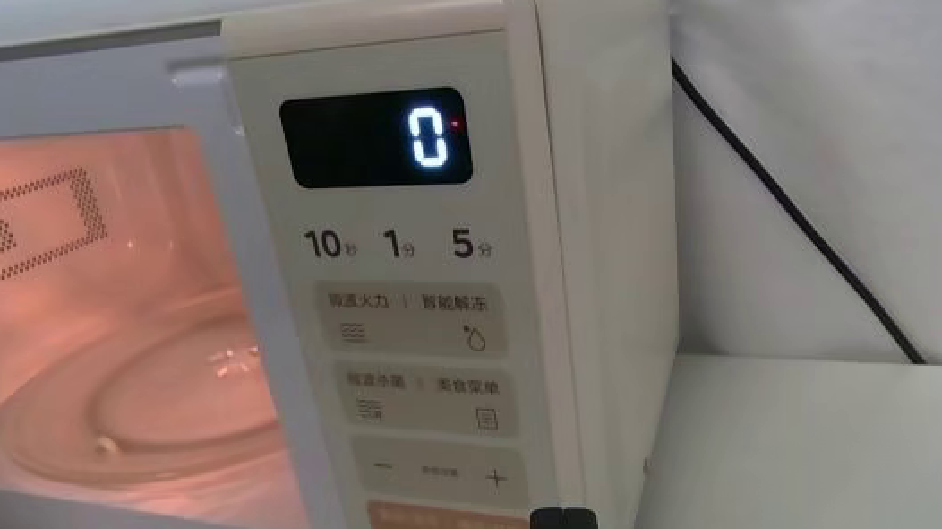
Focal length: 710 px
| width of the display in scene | 23 mm. |
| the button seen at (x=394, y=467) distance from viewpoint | 226 mm. |
